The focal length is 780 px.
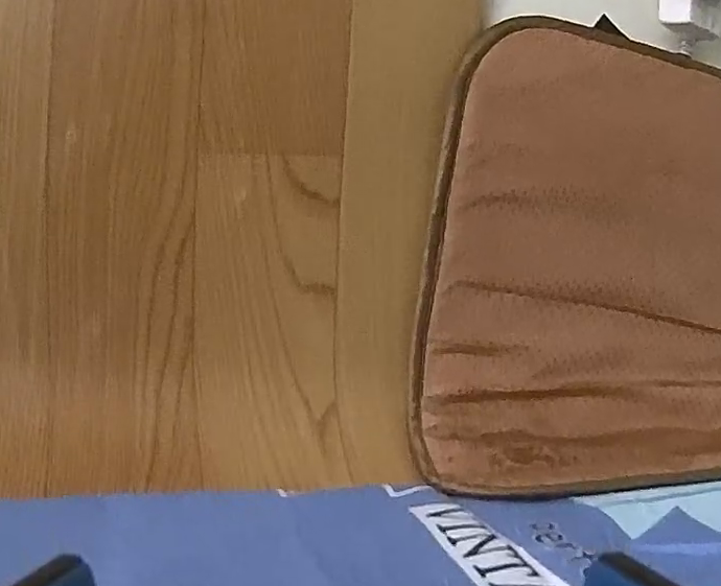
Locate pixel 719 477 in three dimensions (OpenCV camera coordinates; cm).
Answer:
(22.4, 11.0, 43.6)

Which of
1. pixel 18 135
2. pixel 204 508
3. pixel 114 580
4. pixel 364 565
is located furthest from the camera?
pixel 18 135

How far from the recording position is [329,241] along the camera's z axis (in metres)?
0.48

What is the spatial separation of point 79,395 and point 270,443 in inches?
4.69

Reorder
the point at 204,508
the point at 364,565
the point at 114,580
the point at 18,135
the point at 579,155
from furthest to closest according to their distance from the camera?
the point at 579,155 → the point at 18,135 → the point at 204,508 → the point at 364,565 → the point at 114,580

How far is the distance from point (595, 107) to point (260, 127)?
22.0cm

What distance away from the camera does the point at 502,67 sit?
0.48 meters

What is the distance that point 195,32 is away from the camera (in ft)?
1.44

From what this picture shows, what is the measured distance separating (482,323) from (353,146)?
13.8cm

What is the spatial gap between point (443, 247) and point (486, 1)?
0.17 meters

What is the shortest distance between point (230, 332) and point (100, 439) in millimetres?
102

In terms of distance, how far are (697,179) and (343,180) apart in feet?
0.85

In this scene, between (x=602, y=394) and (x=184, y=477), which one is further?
(x=602, y=394)

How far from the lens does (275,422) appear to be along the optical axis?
0.47m

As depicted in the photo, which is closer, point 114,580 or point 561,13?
point 114,580

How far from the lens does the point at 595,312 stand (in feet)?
1.69

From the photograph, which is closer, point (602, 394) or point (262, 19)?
point (262, 19)

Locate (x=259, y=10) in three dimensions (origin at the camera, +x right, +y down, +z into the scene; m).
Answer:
(-0.060, -0.171, 0.445)

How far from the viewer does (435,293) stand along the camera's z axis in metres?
0.49

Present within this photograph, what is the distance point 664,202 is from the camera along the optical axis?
517mm

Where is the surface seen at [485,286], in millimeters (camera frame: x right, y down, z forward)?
(80, -5, 495)

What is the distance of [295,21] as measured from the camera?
0.45 metres

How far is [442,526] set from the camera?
1.200 ft
